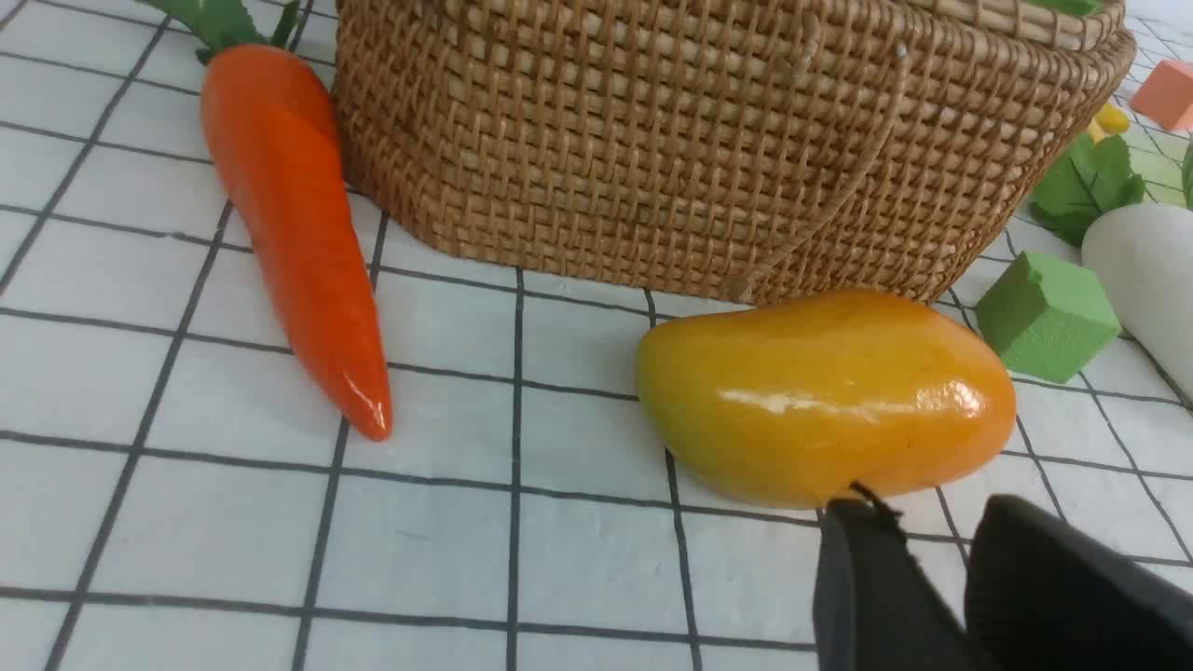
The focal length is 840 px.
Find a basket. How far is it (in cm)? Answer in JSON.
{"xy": [708, 140], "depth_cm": 26.5}
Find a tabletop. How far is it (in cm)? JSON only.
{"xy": [140, 373], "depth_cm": 23.7}
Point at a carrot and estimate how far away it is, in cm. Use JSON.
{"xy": [298, 241], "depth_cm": 26.1}
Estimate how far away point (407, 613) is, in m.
0.21
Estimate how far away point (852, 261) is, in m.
0.30
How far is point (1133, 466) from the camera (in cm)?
34.3
